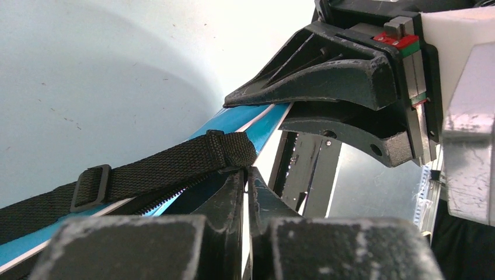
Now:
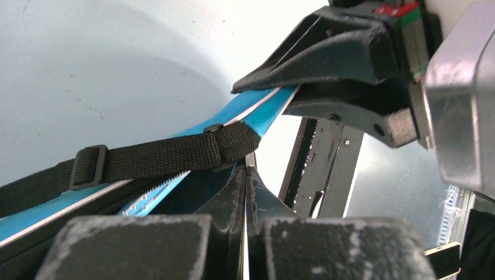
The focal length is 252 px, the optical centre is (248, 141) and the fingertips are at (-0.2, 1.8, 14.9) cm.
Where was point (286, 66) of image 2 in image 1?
[282, 84]
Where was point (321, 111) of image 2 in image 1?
[316, 128]
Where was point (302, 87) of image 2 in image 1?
[295, 103]
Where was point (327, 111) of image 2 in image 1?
[322, 128]
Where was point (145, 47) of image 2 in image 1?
[123, 52]
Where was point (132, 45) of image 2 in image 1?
[108, 50]
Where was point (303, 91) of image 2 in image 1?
[296, 107]
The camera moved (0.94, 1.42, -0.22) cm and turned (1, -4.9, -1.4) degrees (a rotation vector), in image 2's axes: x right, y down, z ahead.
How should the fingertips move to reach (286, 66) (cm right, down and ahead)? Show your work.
Match in image 1: (282, 84)
Lens distortion: small
Without the rotation = (282, 84) rotated by (-1, 4.9, 1.4) degrees = (305, 89)
Shift in y = 89 - 66 = 23 px
Pixels from centre = 89 - 141 = -52 px
Depth = (focal length × move down - pixels from centre × move ahead) / shift = (252 × 1.42 - (-52) × (-0.22)) / 23 = (357.84 - 11.44) / 23 = 346.4 / 23 = 15.1 cm
Right of the camera = (x - centre x) × depth / focal length = (286 - 248) × 15.1 / 252 = 2.3 cm
Down from the camera = (y - centre y) × depth / focal length = (66 - 141) × 15.1 / 252 = -4.5 cm
Offset = (right, down, depth) - fingertips = (2.3, -4.5, 15.1) - (-0.2, 1.8, 14.9) = (2.5, -6.3, 0.2) cm
Is that point where the fingertips would close? no
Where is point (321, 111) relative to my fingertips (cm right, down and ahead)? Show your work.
Match in image 1: (316, 128)
Lens distortion: small
Without the rotation = (316, 128) rotated by (-1, 4.9, 1.4) degrees = (340, 134)
Shift in y = 134 - 111 = 23 px
Pixels from centre = 134 - 141 = -7 px
Depth = (focal length × move down - pixels from centre × move ahead) / shift = (252 × 1.42 - (-7) × (-0.22)) / 23 = (357.84 - 1.54) / 23 = 356.3 / 23 = 15.5 cm
Right of the camera = (x - centre x) × depth / focal length = (321 - 248) × 15.5 / 252 = 4.5 cm
Down from the camera = (y - centre y) × depth / focal length = (111 - 141) × 15.5 / 252 = -1.8 cm
Offset = (right, down, depth) - fingertips = (4.5, -1.8, 15.5) - (-0.2, 1.8, 14.9) = (4.7, -3.6, 0.6) cm
Is that point where the fingertips would close? no
